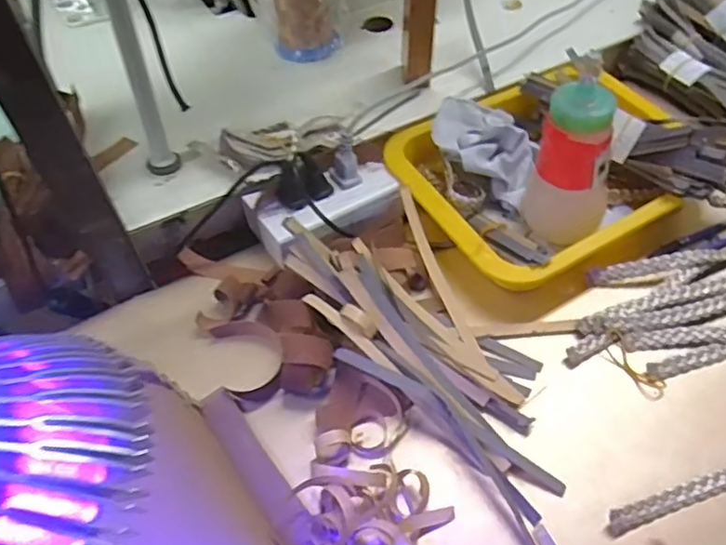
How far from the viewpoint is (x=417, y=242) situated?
1.619ft

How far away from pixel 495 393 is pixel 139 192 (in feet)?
1.088

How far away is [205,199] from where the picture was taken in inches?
20.30

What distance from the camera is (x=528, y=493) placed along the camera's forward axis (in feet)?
1.244

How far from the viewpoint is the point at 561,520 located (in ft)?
1.212

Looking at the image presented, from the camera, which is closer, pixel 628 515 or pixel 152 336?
pixel 628 515

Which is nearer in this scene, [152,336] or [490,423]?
[490,423]

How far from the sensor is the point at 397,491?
15.40 inches

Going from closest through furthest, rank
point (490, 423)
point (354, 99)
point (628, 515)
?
point (628, 515) < point (490, 423) < point (354, 99)

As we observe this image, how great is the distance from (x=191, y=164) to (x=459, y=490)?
348mm

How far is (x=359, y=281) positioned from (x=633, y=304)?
0.208 metres

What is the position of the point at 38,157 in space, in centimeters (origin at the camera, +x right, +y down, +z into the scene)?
(-19.6, -7.0, 38.9)

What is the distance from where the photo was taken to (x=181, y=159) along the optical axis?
0.546m

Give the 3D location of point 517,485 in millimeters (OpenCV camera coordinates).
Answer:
(97, 133, 382)

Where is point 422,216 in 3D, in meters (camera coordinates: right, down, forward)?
(0.050, -0.046, 0.503)

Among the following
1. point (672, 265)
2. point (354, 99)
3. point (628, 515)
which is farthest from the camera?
point (354, 99)

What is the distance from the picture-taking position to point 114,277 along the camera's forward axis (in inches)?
18.86

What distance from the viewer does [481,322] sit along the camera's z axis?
1.511ft

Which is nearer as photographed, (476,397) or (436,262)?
(476,397)

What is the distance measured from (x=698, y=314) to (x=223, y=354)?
35.3 centimetres

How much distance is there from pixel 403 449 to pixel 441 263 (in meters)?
0.160

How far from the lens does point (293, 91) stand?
24.65 inches

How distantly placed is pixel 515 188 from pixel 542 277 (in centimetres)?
10.3
